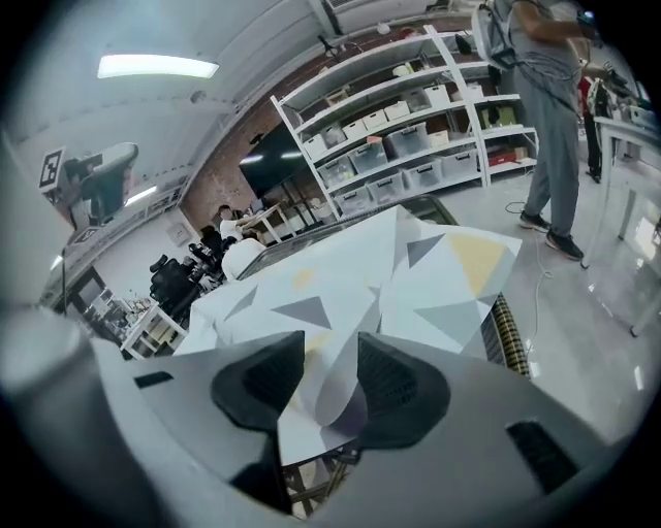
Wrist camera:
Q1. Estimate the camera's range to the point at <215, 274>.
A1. around 3.26 m

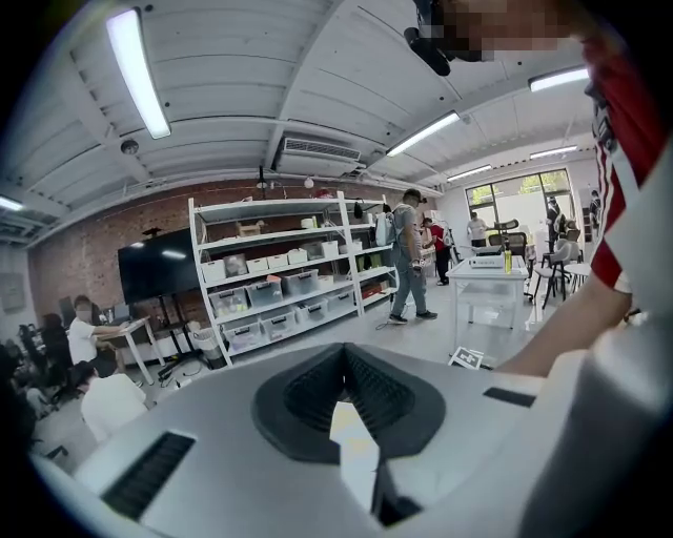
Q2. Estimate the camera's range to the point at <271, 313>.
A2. around 1.83 m

